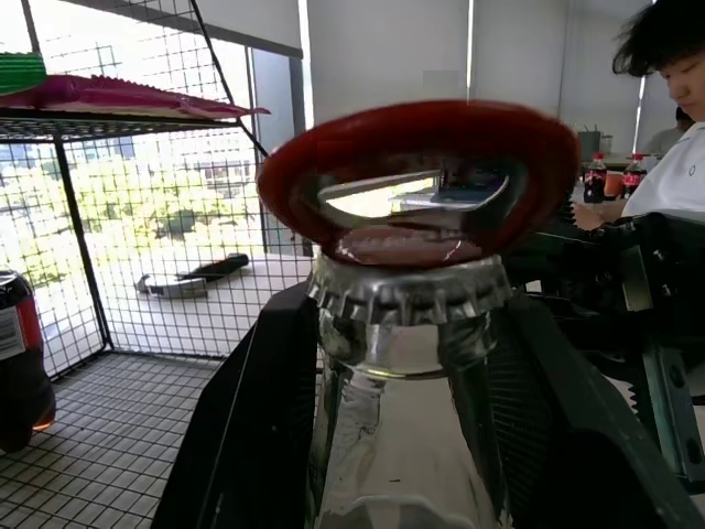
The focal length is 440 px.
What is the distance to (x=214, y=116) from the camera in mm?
267

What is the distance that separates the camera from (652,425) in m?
0.123

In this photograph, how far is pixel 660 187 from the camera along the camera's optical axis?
89.4 centimetres

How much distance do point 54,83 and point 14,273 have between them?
0.566 feet

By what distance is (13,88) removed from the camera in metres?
0.147

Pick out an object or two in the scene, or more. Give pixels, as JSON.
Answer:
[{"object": "crown cap", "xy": [411, 295]}]

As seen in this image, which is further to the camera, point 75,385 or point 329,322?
point 75,385

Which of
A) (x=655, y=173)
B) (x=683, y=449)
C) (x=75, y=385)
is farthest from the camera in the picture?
(x=655, y=173)

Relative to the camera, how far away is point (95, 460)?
0.904 feet

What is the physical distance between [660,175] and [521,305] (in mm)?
1040

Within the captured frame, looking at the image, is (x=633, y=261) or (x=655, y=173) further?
(x=655, y=173)

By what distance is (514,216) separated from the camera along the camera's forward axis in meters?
0.062

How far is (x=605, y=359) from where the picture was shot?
14.1cm

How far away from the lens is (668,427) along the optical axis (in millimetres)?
118

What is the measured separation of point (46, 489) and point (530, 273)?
0.294 m

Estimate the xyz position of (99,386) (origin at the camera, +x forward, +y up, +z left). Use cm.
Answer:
(36.5, -10.4, 21.9)

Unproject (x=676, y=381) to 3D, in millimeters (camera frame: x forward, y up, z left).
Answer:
(122, -33, -90)

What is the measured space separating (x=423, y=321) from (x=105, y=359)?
43.2 cm
